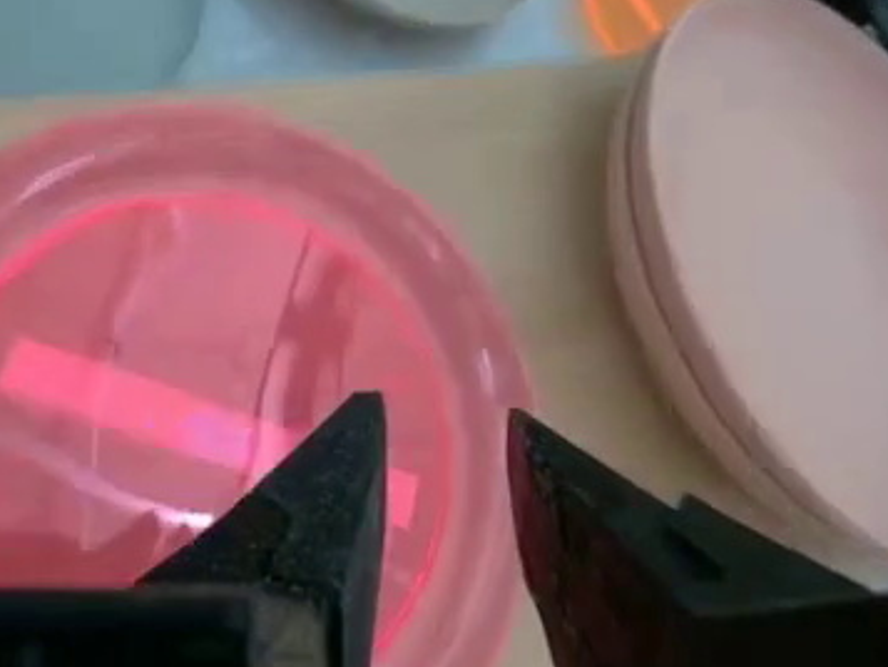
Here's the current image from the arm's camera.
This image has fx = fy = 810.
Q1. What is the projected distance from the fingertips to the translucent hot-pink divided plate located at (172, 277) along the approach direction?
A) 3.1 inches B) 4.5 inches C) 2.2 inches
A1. A)

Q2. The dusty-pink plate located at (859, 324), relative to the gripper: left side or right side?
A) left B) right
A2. B)

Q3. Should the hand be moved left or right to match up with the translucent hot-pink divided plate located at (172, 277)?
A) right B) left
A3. B)

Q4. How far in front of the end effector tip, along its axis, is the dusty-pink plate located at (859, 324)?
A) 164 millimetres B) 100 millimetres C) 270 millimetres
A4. A)

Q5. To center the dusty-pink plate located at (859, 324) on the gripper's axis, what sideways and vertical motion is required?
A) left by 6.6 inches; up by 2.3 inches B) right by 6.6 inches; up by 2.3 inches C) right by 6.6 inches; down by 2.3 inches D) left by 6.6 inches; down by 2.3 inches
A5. C)

